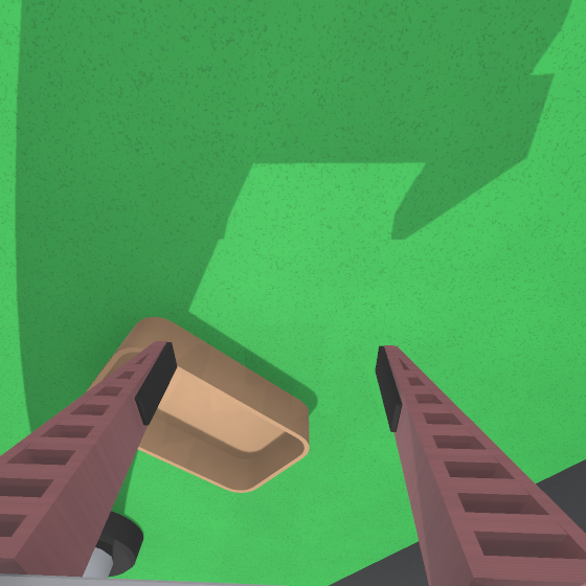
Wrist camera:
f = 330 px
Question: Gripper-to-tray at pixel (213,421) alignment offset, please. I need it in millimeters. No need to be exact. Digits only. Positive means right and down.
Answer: [-46, +99]

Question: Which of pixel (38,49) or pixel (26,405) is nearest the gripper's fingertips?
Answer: pixel (38,49)

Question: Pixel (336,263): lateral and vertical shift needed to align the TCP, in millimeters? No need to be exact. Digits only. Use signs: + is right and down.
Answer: [+25, -12]

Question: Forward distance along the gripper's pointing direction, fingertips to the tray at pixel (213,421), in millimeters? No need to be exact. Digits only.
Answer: 52

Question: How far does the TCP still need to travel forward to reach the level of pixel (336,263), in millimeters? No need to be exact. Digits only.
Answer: 52

